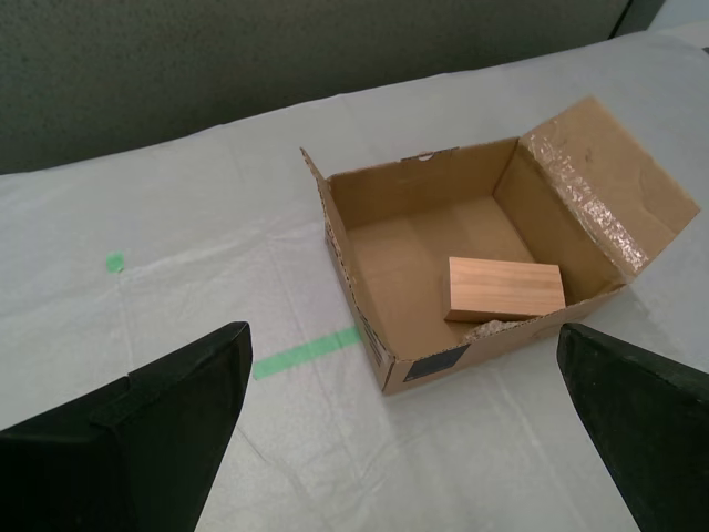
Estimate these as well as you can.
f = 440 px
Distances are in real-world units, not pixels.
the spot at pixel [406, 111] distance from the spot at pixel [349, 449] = 48.0cm
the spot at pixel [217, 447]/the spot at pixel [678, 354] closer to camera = the spot at pixel [217, 447]
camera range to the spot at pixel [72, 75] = 72.5cm
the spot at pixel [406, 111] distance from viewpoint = 64.9cm
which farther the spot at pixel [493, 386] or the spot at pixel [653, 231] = the spot at pixel [493, 386]
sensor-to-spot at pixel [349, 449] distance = 40.5cm
